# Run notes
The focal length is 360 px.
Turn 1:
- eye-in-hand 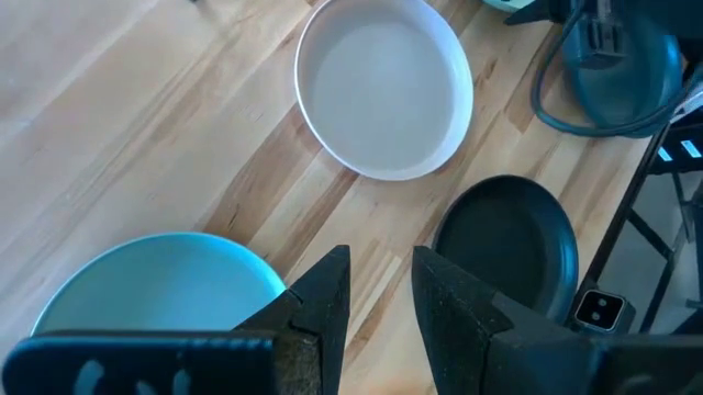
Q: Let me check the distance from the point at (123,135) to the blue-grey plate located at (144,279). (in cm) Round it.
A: 11 centimeters.
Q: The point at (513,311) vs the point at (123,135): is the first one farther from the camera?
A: No.
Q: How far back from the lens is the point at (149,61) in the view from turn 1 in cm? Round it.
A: 28 centimeters.
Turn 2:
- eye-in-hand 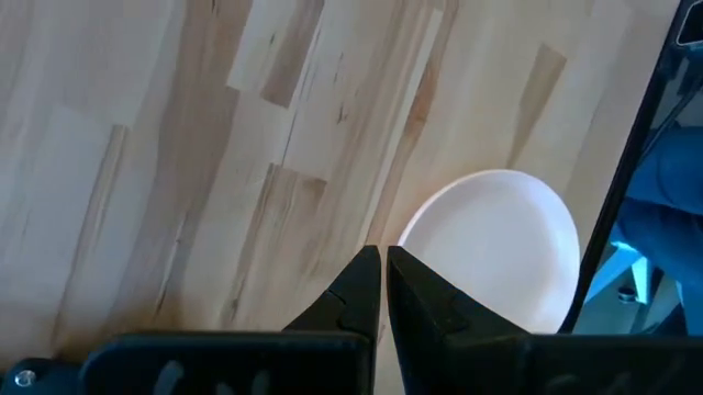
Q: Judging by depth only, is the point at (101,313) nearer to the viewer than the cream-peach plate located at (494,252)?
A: Yes.
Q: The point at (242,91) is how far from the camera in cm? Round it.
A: 24 centimeters.
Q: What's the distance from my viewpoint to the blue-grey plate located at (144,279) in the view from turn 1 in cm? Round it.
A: 27 centimeters.
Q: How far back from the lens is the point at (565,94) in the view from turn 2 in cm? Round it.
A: 32 centimeters.
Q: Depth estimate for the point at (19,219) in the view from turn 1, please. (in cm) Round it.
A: 25 centimeters.
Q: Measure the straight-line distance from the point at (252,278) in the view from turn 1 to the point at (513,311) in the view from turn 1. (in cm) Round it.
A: 27 centimeters.
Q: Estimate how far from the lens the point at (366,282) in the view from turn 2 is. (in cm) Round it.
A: 8 centimeters.
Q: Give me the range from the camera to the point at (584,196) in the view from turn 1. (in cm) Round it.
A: 45 centimeters.
